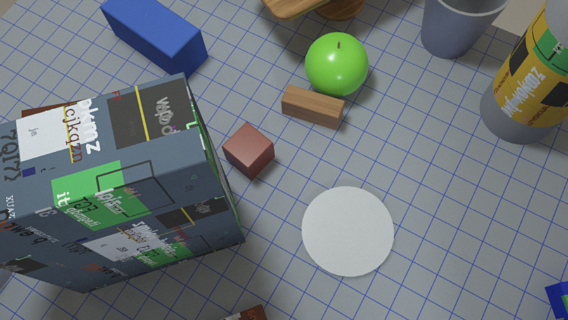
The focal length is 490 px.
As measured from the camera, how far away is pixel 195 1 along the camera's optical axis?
1.909 ft

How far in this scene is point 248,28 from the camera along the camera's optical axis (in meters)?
0.565

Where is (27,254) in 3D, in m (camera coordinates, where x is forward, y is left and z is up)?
(0.325, 0.169, -0.063)

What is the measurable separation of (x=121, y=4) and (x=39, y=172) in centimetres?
29.5

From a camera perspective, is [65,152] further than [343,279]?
No

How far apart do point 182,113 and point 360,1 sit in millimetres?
346

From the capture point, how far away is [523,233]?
0.465 m

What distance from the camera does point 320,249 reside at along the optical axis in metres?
0.462

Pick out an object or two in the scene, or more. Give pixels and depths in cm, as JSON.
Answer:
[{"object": "block", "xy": [248, 150], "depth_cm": 46.8}, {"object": "box", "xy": [113, 188], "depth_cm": 27.6}, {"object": "coaster", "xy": [347, 232], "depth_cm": 46.7}]

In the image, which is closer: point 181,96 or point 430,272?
point 181,96

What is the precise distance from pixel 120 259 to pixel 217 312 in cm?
10.5

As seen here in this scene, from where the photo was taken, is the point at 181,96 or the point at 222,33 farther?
the point at 222,33

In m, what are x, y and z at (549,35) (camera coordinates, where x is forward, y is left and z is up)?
(0.374, -0.202, 0.094)

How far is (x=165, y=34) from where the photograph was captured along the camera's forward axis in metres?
0.503

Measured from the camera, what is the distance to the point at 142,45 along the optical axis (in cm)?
52.5

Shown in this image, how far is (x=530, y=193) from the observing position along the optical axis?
18.87 inches

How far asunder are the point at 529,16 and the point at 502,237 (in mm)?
1207

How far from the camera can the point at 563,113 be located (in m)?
0.439
